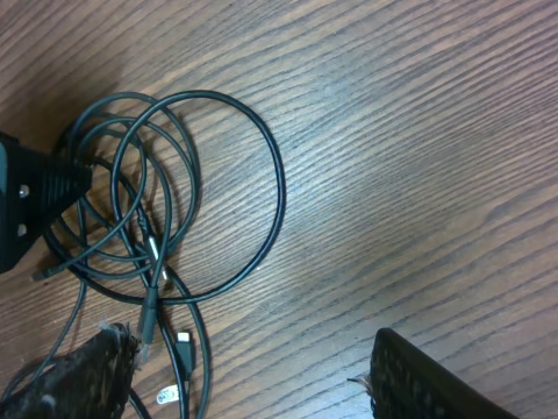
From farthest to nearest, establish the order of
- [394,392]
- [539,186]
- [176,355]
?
[176,355]
[539,186]
[394,392]

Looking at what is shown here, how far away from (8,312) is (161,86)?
20.4 cm

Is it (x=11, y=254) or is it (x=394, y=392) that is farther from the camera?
(x=11, y=254)

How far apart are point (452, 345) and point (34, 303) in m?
0.287

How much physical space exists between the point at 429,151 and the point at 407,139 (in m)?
0.015

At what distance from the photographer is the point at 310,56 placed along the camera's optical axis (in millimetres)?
234

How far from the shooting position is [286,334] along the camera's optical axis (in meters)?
0.243

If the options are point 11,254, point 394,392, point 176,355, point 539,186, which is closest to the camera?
point 394,392

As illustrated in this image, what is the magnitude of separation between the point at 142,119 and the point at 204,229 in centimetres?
8.2

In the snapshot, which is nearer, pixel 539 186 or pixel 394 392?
pixel 394 392

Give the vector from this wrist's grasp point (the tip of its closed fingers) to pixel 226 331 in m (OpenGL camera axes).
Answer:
(-0.030, -0.046, -0.154)

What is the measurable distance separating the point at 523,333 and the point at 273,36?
230 millimetres

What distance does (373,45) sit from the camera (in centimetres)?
22.8

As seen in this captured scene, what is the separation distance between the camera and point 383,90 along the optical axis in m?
0.229

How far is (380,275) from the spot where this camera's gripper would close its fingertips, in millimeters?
153

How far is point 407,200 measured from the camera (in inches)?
9.02

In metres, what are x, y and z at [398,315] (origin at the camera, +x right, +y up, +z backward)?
(0.072, -0.064, -0.232)

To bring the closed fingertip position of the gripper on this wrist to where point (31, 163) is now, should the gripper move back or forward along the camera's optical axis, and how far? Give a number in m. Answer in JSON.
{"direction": "forward", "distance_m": 0.081}

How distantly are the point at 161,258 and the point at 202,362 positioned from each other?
7.6cm

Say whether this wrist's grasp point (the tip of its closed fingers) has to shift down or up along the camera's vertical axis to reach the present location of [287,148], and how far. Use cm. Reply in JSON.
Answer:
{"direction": "up", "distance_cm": 7.3}

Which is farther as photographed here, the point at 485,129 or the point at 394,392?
the point at 485,129

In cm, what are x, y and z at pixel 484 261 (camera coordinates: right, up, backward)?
(11.8, -3.0, -22.4)

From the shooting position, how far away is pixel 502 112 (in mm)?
220

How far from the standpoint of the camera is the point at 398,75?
0.745ft

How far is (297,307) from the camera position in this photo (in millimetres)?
241

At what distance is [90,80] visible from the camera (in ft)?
0.839

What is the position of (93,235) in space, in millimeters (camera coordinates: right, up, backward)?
(-131, -19, -260)
